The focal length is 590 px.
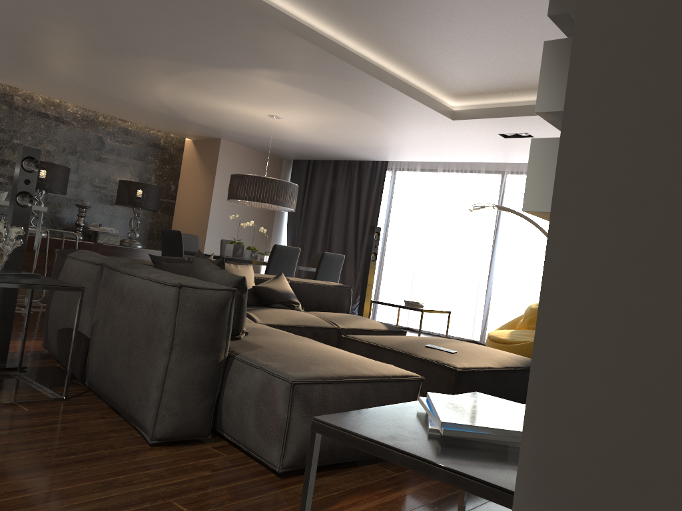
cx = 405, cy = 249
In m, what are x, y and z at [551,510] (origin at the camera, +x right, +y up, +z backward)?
(0.14, -0.25, -0.57)

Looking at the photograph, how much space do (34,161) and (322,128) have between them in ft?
13.8

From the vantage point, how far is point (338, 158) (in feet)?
30.4

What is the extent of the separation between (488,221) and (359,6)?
15.3ft

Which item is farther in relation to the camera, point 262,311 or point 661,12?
point 262,311

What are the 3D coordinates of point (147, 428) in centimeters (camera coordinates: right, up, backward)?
(-106, -74, -241)

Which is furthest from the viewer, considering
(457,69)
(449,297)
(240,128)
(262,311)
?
(449,297)

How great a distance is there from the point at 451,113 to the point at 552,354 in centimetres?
572

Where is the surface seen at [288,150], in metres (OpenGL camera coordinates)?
(-1.81, 1.55, -9.10)

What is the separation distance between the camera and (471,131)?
6.46 metres

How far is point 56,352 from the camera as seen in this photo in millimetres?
3549

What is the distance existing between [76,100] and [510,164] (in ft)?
19.3

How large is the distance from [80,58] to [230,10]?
8.43 feet

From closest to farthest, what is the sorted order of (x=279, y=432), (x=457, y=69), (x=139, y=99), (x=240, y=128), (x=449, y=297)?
(x=279, y=432), (x=457, y=69), (x=139, y=99), (x=240, y=128), (x=449, y=297)

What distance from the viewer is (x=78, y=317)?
288 cm

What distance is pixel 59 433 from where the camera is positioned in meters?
2.41

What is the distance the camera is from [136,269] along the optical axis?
295 cm

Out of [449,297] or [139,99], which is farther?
[449,297]

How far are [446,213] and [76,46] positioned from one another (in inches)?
201

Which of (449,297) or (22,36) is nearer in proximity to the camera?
(22,36)

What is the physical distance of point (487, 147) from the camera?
7101mm

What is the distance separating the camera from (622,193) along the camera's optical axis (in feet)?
1.83

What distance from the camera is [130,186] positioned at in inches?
329
